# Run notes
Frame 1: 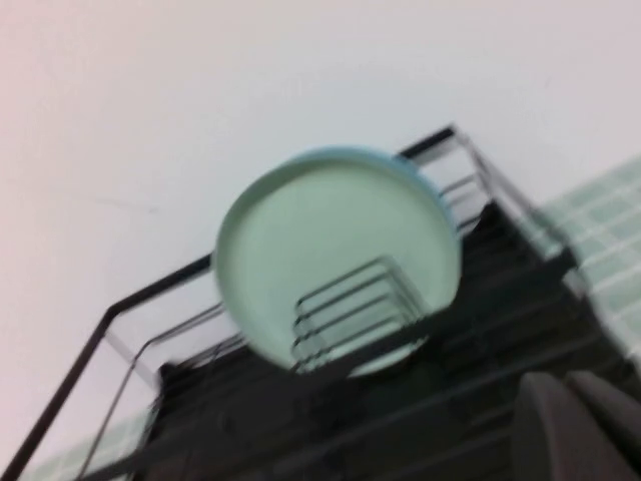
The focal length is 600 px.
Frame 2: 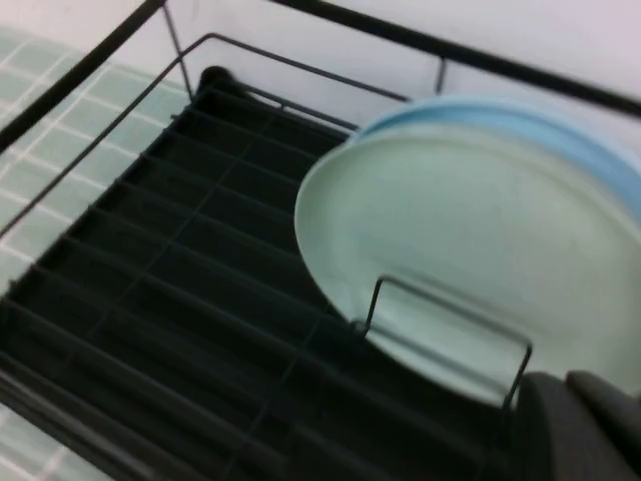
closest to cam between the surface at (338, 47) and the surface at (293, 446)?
The surface at (293, 446).

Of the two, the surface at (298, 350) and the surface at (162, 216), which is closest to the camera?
The surface at (298, 350).

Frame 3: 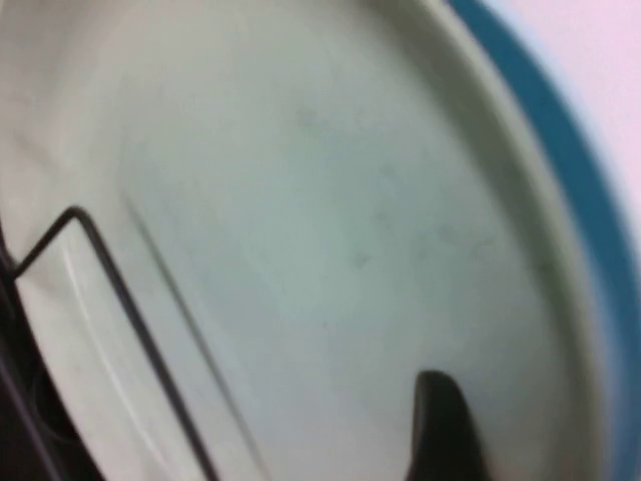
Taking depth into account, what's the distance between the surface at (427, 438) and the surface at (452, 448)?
About 0.004 m.

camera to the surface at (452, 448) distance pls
About 0.085 m.

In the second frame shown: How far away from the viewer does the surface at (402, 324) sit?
About 0.371 m.

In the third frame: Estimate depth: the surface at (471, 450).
About 0.085 m.

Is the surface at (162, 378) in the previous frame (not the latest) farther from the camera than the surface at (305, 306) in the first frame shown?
Nope.

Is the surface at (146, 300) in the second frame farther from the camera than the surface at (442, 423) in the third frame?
Yep.

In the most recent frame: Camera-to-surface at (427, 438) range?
About 0.087 m.

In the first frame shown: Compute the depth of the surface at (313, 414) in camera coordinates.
About 0.475 m.

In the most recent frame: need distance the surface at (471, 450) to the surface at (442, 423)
About 0.007 m.

